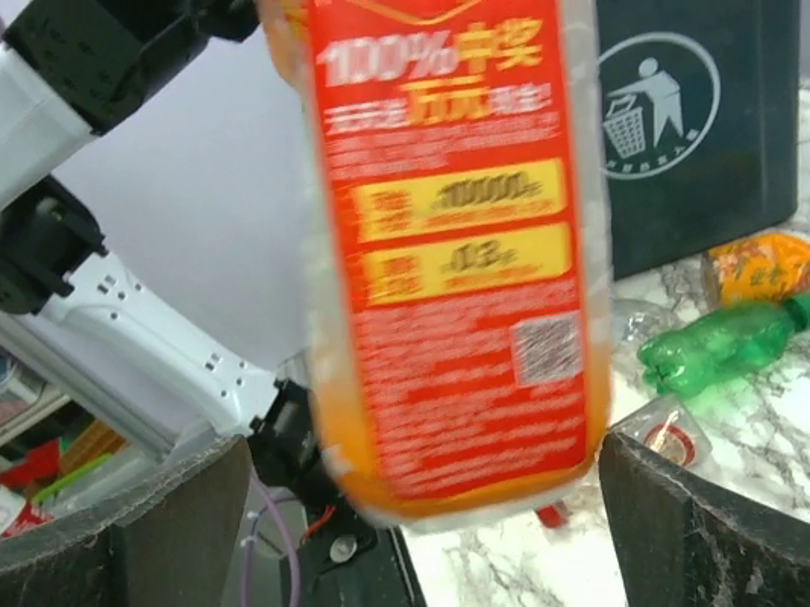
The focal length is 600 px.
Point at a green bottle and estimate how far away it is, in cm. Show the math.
Position in the image: (733, 342)
Edges: (719, 310), (744, 376)
Size in pixels = sqrt((744 - 719)^2 + (376 - 310)^2) = 71 px
Real size ≈ 6.1 cm
Distance from the camera = focal length * real size / size in pixels = 600 * 6.1 / 71 = 51.5 cm
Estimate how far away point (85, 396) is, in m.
0.789
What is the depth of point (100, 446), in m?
2.170
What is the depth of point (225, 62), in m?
0.644
